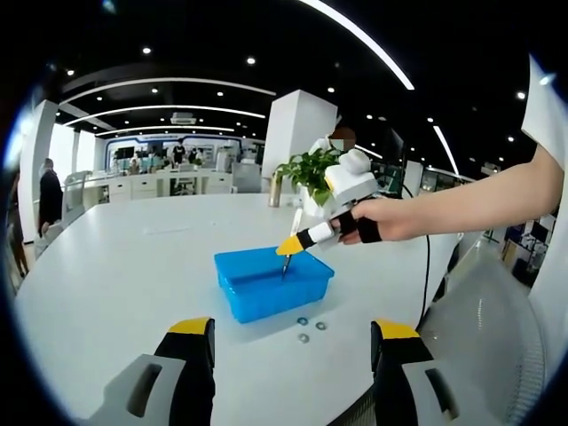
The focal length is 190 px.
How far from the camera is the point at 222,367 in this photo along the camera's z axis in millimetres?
156

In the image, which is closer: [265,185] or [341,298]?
[341,298]

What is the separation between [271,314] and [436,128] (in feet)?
13.52

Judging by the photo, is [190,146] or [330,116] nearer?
[330,116]

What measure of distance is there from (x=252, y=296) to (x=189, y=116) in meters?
5.49

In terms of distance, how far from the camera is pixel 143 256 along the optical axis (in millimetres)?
323

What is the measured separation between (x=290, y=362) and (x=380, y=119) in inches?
166.23

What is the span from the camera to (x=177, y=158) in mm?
3998

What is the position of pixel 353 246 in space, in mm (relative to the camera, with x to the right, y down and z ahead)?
(181, 49, 562)

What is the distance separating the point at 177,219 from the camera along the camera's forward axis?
57.8cm

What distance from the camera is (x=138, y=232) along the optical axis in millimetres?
421

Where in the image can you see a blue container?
[272, 282]

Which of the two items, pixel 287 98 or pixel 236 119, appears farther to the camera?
pixel 236 119

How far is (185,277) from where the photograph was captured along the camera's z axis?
0.30 meters

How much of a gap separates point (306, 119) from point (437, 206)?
315.6cm

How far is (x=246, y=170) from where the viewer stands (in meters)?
2.66

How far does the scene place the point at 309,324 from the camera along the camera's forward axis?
24.8 centimetres

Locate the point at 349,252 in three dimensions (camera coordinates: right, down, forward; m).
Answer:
(0.152, 0.062, 0.514)
